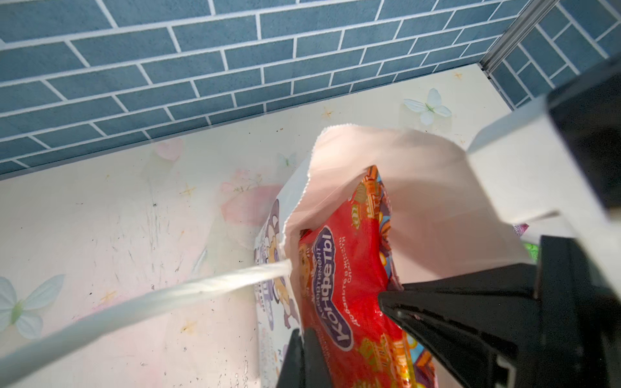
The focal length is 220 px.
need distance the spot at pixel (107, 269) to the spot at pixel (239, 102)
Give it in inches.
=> About 14.5 in
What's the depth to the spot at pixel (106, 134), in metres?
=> About 0.416 m
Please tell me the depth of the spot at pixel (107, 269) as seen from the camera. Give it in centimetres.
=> About 35.6 cm
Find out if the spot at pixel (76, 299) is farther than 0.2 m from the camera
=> Yes
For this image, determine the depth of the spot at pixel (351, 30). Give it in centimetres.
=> About 39.7 cm
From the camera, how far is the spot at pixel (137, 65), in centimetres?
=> About 33.0 cm
